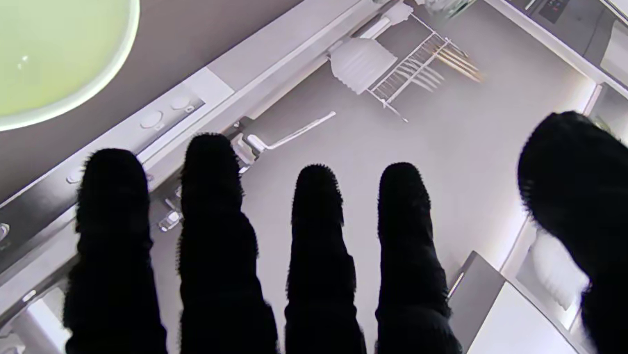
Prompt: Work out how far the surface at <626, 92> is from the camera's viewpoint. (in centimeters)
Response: 76.1 cm

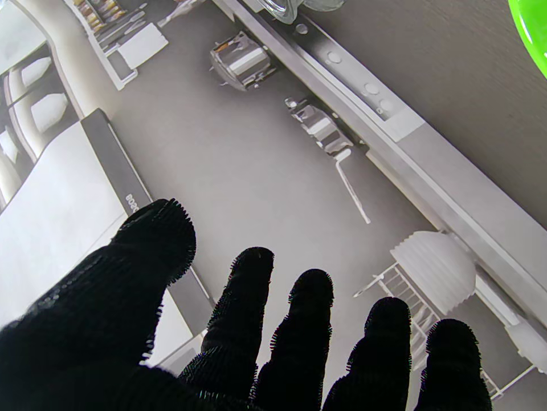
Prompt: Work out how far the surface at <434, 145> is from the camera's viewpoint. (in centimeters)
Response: 47.0 cm

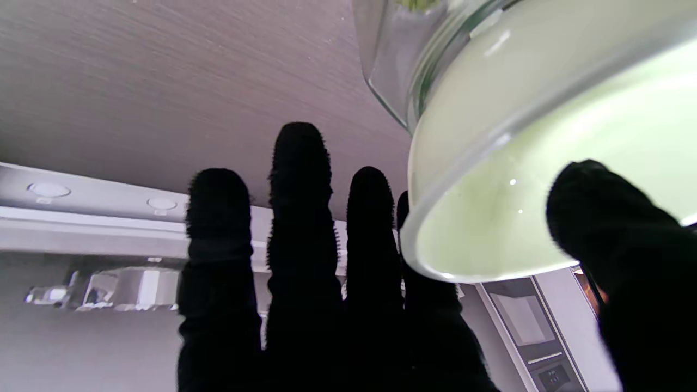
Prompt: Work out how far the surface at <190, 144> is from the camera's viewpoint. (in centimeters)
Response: 30.4 cm

